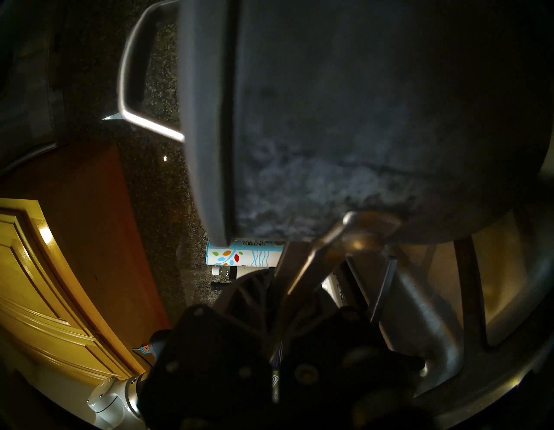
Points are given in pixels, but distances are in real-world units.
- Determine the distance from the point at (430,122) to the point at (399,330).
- 16.3 cm
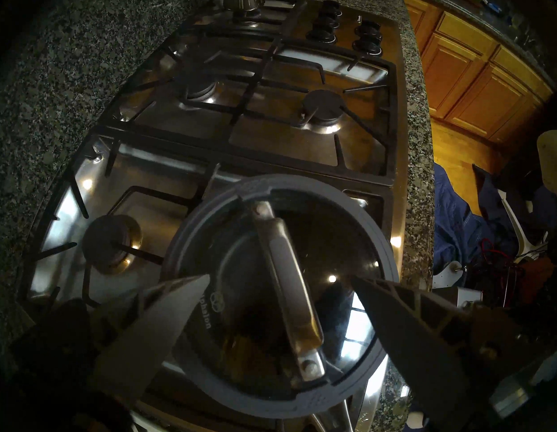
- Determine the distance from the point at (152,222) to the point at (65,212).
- 15.1 cm
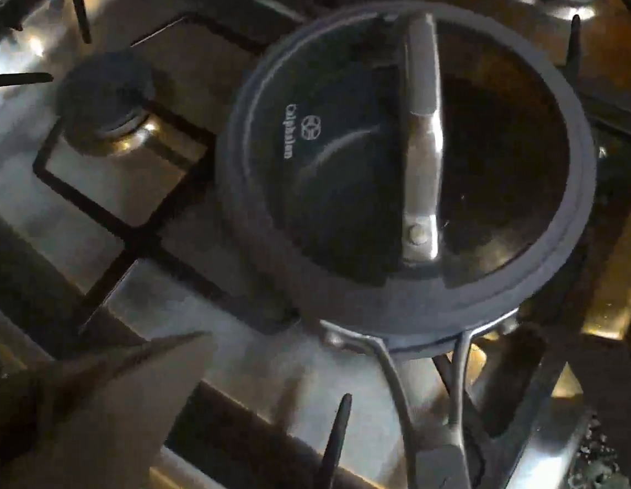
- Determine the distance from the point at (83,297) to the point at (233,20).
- 21.5 cm
